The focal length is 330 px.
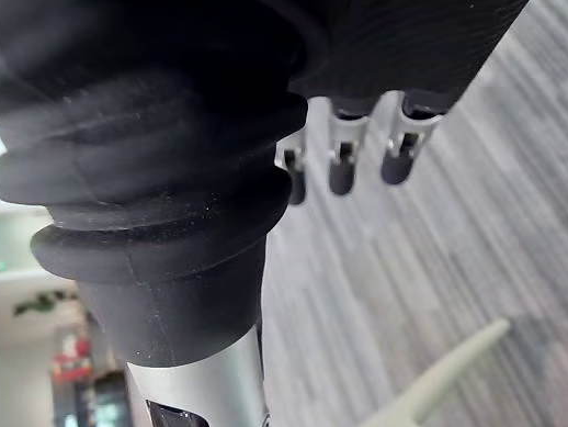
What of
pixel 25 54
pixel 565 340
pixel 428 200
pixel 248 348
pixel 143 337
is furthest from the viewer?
pixel 428 200

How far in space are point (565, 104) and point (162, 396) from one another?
2.129 ft

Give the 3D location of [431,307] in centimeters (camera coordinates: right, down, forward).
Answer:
(32.8, 21.0, 72.0)

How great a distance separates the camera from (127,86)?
0.042 meters

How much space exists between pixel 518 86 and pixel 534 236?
0.253 metres

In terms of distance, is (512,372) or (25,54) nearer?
(25,54)

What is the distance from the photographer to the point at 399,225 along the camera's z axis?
769 millimetres

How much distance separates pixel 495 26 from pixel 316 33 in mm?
45

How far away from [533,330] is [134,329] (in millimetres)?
690

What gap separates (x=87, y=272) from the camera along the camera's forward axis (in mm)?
55

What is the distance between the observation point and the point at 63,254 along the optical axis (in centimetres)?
5.1

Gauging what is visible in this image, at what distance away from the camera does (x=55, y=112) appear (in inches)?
1.69

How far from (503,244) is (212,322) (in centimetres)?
65.4

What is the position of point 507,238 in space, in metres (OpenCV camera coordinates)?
(0.397, 0.045, 0.571)

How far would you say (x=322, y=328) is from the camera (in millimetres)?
1074

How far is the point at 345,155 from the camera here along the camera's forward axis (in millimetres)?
163

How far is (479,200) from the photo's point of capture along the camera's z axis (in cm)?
60.6

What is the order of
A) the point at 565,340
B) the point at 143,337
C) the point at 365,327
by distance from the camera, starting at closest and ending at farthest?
the point at 143,337 → the point at 565,340 → the point at 365,327

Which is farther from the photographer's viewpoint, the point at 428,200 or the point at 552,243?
the point at 428,200

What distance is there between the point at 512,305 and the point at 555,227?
0.158 m

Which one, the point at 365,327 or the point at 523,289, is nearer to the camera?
the point at 523,289

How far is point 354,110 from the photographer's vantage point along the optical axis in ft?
0.433

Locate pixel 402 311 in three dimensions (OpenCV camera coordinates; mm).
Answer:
(290, 239, 792)
